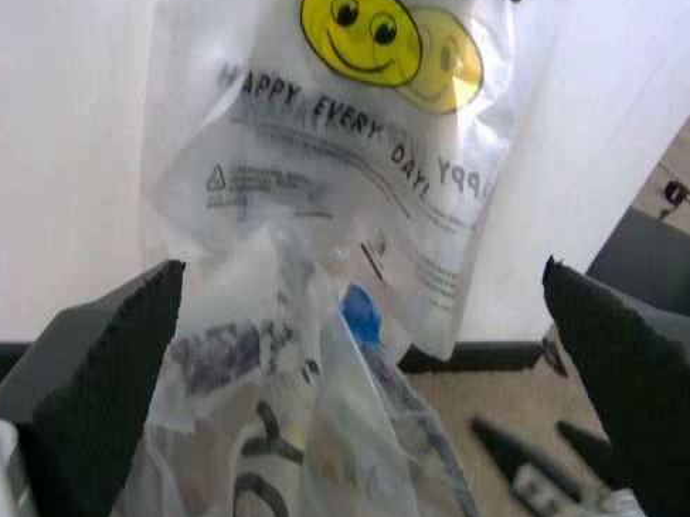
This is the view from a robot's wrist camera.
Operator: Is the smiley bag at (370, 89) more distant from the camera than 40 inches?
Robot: No.
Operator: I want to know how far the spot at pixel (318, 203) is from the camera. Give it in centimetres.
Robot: 46 centimetres.
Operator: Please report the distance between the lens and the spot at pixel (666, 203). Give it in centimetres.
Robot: 170 centimetres.
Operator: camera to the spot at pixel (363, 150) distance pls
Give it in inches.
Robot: 17 inches.
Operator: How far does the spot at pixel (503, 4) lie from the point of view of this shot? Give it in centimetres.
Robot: 34 centimetres.
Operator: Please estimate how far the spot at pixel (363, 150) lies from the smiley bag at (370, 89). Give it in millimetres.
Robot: 43 millimetres.
